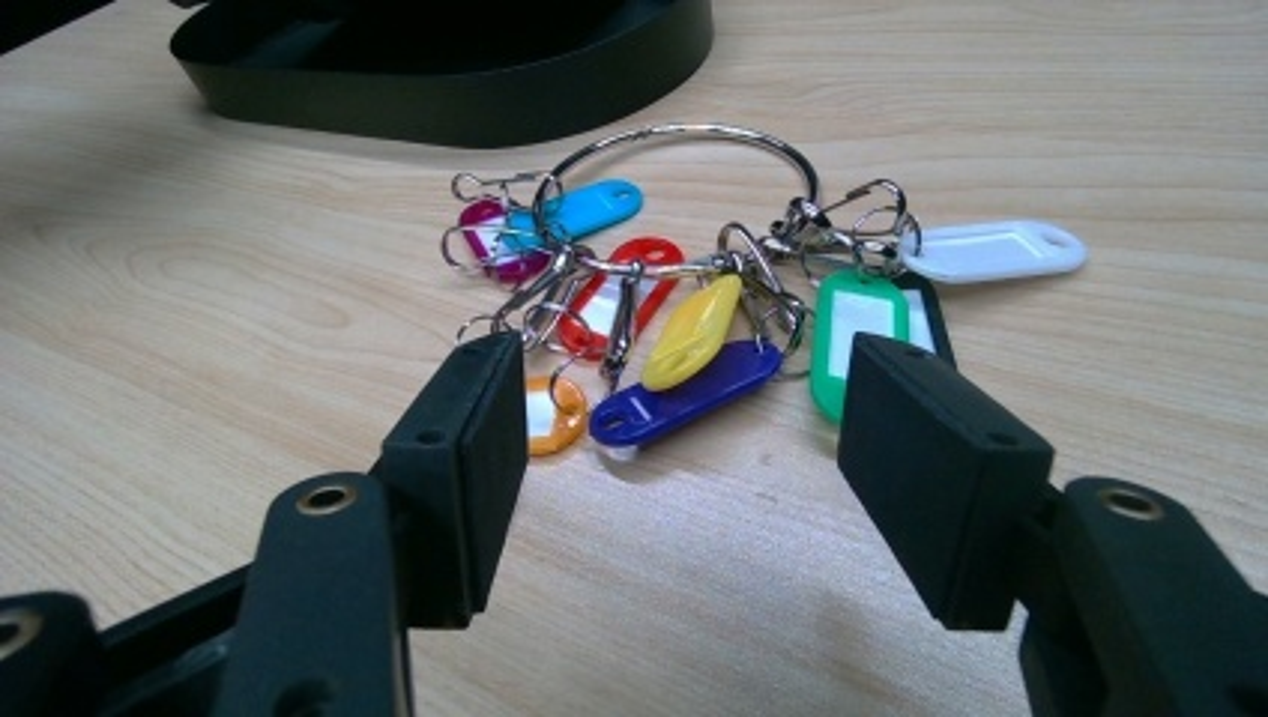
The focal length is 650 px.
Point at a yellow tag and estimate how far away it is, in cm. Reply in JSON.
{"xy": [698, 327], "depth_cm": 14.9}
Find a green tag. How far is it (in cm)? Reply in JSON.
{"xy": [859, 306], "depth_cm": 15.5}
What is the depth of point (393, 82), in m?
0.249
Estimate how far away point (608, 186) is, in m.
0.218
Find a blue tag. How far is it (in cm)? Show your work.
Location: (635, 413)
Edge pixels: (593, 436), (775, 347)
Size in pixels = sqrt((775 - 593)**2 + (436 - 347)**2) = 203 px
Physical size ~ 4.7 cm
Depth = focal length * physical size / size in pixels = 650 * 4.7 / 203 = 15.0 cm
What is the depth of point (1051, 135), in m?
0.200
